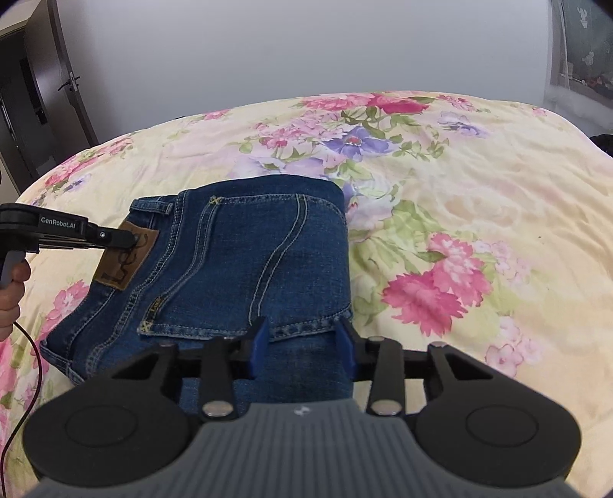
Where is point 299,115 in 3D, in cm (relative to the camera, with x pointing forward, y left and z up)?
(50.0, 0.8, 27.1)

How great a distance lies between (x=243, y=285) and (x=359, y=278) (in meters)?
0.098

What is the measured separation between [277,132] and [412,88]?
1.315 meters

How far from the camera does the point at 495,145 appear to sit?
0.335 metres

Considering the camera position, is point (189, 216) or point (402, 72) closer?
point (189, 216)

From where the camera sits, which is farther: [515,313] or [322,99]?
[322,99]

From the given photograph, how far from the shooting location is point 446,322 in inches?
7.43

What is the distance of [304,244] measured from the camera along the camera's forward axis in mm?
195

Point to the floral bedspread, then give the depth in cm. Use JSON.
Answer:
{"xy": [479, 199], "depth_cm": 27.2}

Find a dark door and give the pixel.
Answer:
(35, 96)

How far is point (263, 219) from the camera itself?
21.5 centimetres

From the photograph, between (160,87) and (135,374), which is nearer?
(135,374)

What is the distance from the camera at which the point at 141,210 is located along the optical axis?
270 millimetres

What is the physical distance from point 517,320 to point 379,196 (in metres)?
0.191

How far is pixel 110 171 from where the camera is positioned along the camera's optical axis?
51.7 centimetres

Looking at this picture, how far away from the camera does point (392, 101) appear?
474mm

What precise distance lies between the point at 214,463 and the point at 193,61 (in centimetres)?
200.0

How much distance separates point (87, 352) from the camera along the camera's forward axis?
0.521 ft

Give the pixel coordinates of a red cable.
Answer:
[40,368]

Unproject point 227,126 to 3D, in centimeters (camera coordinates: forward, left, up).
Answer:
(53.5, 15.9, 27.1)
